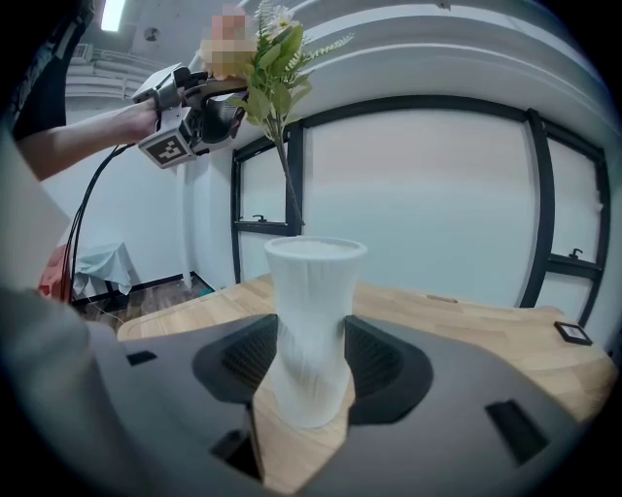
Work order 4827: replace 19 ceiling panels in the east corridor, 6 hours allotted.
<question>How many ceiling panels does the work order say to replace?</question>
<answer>19 panels</answer>
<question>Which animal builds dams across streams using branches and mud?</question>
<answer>Beavers build dams across streams using branches and mud.</answer>
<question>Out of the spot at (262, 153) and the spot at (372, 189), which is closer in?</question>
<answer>spot at (372, 189)</answer>
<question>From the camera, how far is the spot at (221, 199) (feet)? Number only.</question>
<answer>4.7</answer>
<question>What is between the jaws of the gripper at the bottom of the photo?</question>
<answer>A white vase is between the gripper's jaws.</answer>
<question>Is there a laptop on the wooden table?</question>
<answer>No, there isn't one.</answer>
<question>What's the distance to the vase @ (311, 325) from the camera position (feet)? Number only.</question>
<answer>0.3</answer>
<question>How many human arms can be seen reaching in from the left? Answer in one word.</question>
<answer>One</answer>
